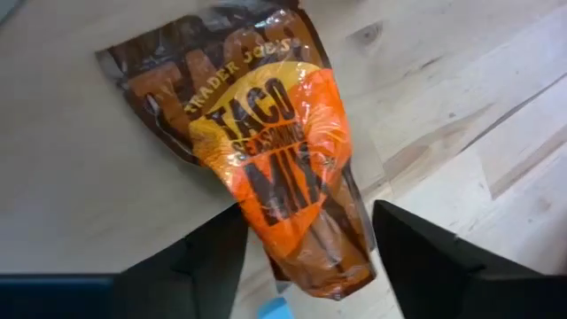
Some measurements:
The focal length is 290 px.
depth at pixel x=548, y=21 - 6.9 inches
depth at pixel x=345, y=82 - 5.3 inches
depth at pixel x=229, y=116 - 3.6 inches
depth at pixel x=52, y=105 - 3.9 inches
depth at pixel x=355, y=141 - 5.5 inches
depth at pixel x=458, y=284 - 2.4 inches
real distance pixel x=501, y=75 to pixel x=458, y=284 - 6.3 inches
